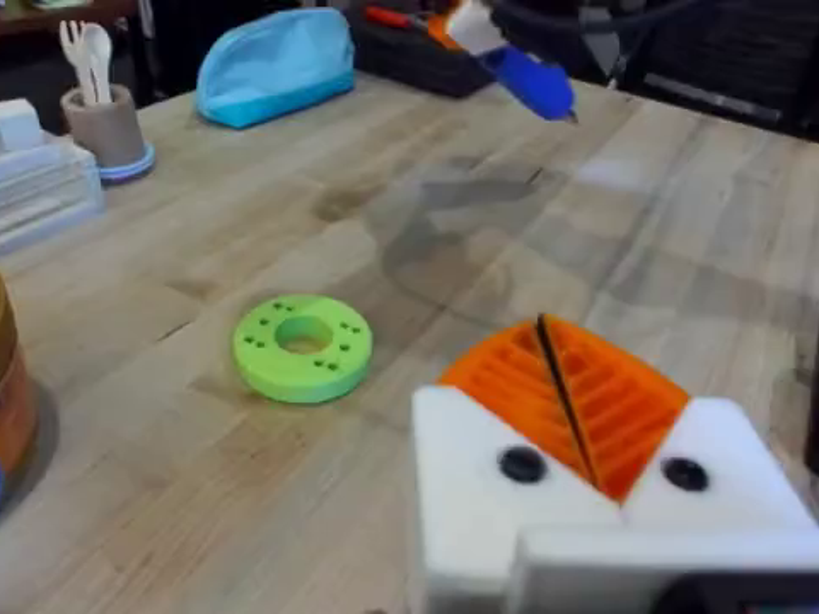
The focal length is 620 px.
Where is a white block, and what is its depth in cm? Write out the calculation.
Pixel: (14, 113)
Edges: (8, 100), (23, 147)
Span in pixels = sqrt((23 - 8)**2 + (147 - 100)**2) = 49 px
Physical span ~ 3.7 cm
Depth = focal length * physical span / span in pixels = 620 * 3.7 / 49 = 46.8 cm
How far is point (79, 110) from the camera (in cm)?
53.2
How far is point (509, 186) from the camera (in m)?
0.626
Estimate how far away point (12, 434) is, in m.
0.294
